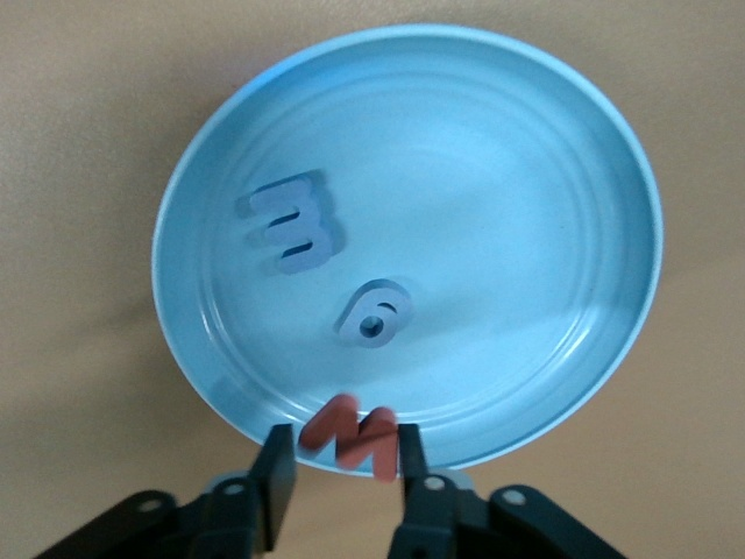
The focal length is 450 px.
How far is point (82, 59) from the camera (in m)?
0.152
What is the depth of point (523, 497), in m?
0.106
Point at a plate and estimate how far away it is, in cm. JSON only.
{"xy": [474, 179], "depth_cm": 17.6}
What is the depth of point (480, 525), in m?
0.106
